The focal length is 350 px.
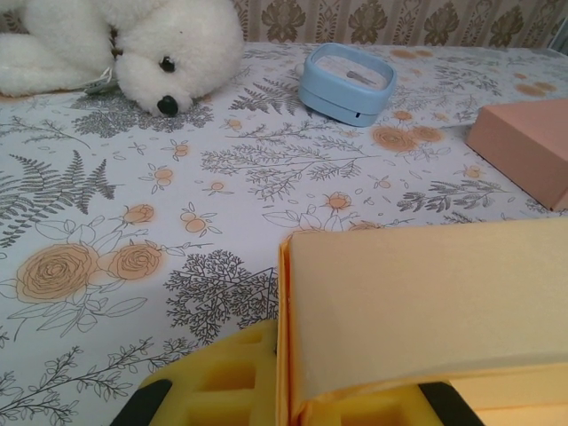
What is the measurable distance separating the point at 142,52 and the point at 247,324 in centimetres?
23.9

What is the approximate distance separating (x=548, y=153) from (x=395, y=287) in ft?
0.925

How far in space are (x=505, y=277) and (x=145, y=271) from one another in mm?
182

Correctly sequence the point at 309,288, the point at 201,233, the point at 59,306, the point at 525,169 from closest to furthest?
the point at 309,288, the point at 59,306, the point at 201,233, the point at 525,169

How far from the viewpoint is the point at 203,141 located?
0.298 metres

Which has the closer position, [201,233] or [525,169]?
[201,233]

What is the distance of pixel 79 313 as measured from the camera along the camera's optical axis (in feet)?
0.572

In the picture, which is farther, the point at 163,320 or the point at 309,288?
the point at 163,320

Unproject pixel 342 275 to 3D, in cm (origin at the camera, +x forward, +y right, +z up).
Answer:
(6.9, 1.1, -1.2)

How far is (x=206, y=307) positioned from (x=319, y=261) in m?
0.129

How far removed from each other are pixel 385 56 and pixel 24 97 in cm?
45.3

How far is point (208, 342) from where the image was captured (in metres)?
0.171

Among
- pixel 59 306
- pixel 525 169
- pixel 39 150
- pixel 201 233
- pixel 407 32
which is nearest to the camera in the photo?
pixel 59 306

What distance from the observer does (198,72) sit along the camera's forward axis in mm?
300

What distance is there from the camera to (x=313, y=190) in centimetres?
26.6

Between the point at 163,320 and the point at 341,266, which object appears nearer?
the point at 341,266

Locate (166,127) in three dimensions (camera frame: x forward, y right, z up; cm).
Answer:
(30.9, -10.8, 7.7)

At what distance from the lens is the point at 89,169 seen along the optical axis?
0.840 feet

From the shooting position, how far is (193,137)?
302 millimetres

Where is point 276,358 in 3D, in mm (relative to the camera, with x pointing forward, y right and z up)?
(68, -2, -28)

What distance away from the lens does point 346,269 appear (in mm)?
70

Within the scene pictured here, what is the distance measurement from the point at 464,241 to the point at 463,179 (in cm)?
25.3

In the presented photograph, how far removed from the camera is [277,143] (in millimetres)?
308
